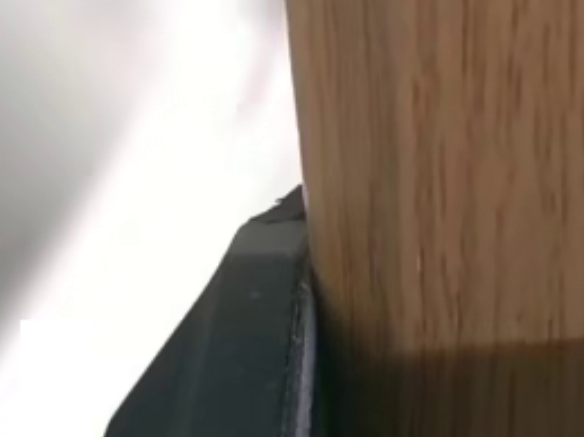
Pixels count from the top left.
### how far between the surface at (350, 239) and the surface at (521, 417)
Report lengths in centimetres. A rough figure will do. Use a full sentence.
The distance of the surface at (350, 239) from the surface at (521, 417) is about 2 centimetres.

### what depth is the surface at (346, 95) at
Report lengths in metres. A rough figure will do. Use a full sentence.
The distance from the camera to the surface at (346, 95) is 0.06 metres.

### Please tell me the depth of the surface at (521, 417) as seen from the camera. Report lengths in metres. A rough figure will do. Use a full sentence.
Seen from the camera, the surface at (521, 417) lies at a depth of 0.07 metres.

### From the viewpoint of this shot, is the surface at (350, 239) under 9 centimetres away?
Yes.

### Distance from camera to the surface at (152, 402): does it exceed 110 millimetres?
No.

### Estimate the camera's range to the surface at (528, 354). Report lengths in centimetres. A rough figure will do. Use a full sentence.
From where the picture was taken, the surface at (528, 354) is about 7 centimetres away.

